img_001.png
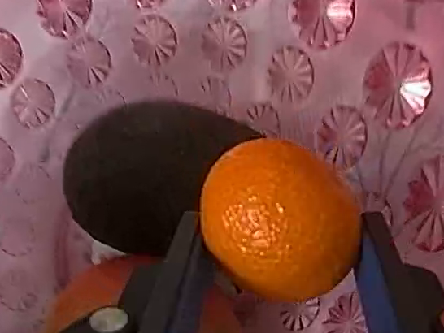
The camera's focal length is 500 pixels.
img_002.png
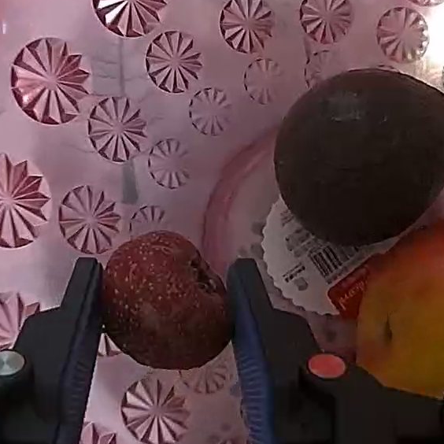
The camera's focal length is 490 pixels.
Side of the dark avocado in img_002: right.
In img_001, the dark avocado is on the left.
